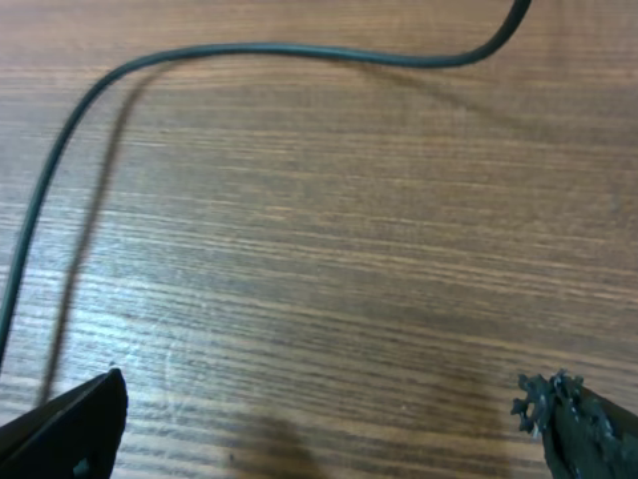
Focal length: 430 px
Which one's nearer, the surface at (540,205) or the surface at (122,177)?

surface at (540,205)

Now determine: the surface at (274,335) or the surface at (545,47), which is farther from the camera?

surface at (545,47)

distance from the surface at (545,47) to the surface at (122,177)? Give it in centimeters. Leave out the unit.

16.8

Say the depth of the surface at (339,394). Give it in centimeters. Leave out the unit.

11.9

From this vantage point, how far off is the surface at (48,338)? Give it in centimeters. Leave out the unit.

14.1

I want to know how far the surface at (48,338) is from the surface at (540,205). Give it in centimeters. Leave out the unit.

16.3

